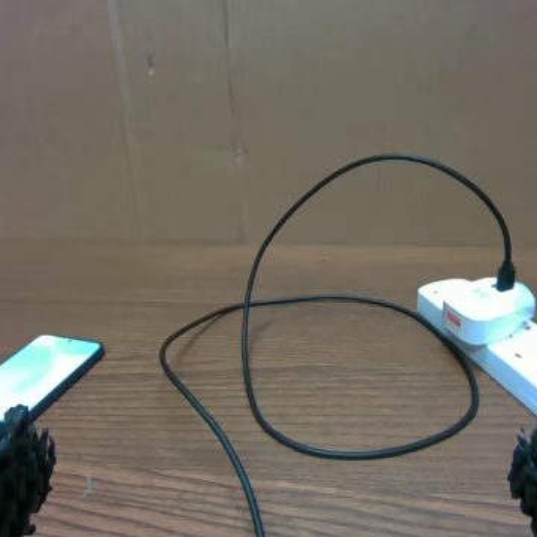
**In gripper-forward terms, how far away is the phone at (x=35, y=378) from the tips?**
About 0.251 metres

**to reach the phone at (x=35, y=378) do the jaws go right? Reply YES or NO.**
NO

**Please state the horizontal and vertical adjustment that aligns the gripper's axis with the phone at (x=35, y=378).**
Left 0.216 metres and down 0.179 metres

